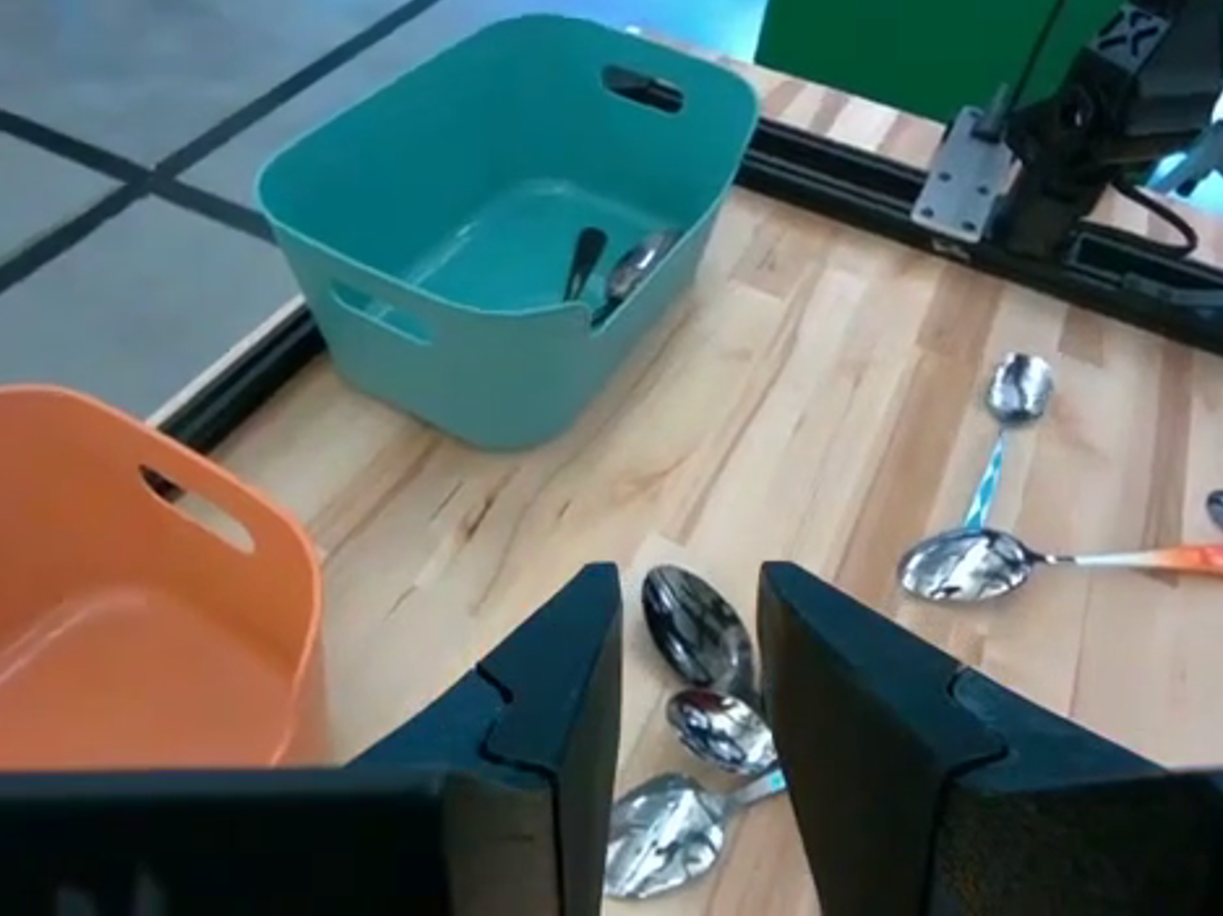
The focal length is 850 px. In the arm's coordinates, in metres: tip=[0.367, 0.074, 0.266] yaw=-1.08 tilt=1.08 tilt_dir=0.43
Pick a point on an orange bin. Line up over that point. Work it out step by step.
Orange bin: pixel (27, 625)
Where the gripper would land: below the image
Error right in the image ≈ -0.244 m
Error up in the image ≈ 0.131 m
Image right, in the arm's axes = (cos(yaw), sin(yaw)) = (cos(-1.08), sin(-1.08)) = (0.471, -0.882)
Image up, in the arm's axes = (-sin(yaw), cos(yaw)) = (0.882, 0.471)
Move = error right × image right + error up × image up = -0.244 × (0.471, -0.882) + 0.131 × (0.882, 0.471) = (0.001, 0.277) m
New position = tip + move = (0.367, 0.074) + (0.001, 0.277) = (0.368, 0.351) m
Length of the move = √(0.001² + 0.277²) = 0.277 m
Already lined up (within 0.02 m)? 0.277 ≥ 0.02, so no
